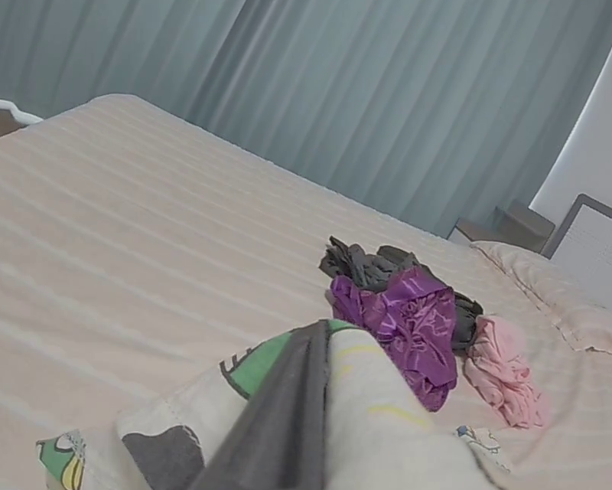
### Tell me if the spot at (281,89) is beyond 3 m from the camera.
nope

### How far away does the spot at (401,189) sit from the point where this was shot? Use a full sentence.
The distance between the camera and the spot at (401,189) comes out to 1.85 m.

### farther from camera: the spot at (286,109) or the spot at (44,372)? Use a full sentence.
In terms of distance to the camera, between the spot at (286,109) and the spot at (44,372) the larger belongs to the spot at (286,109).

